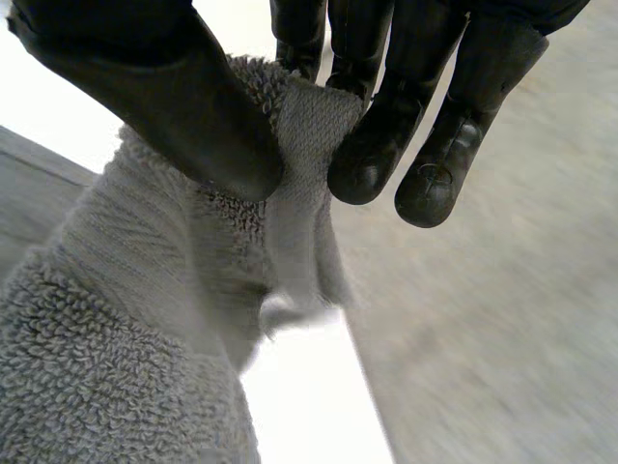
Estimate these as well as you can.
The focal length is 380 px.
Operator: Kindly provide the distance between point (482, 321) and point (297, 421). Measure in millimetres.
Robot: Around 296 mm.
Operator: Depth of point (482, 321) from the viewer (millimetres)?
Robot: Roughly 522 mm.
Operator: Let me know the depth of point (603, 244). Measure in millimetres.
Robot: Maybe 477 mm.
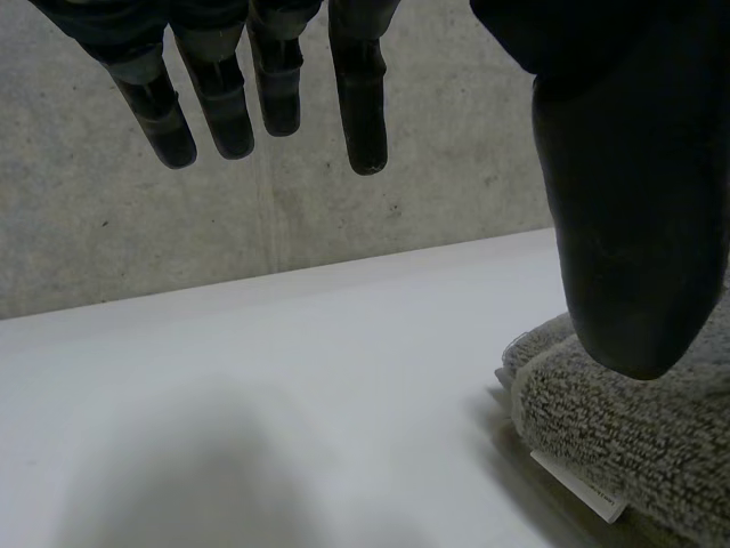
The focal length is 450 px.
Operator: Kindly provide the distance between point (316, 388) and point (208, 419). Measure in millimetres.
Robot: Around 68 mm.
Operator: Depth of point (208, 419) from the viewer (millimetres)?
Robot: Roughly 261 mm.
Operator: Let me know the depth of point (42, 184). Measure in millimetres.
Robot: Maybe 524 mm.
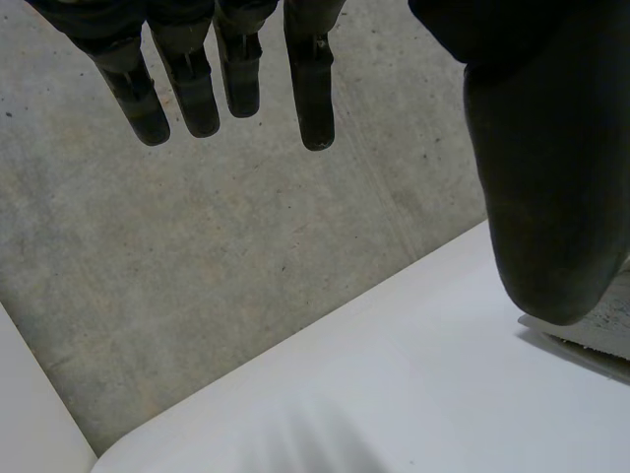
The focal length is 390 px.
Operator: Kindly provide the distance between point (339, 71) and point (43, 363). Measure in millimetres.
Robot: Around 622 mm.
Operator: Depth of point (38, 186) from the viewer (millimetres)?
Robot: Roughly 532 mm.
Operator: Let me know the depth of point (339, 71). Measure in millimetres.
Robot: Maybe 636 mm.
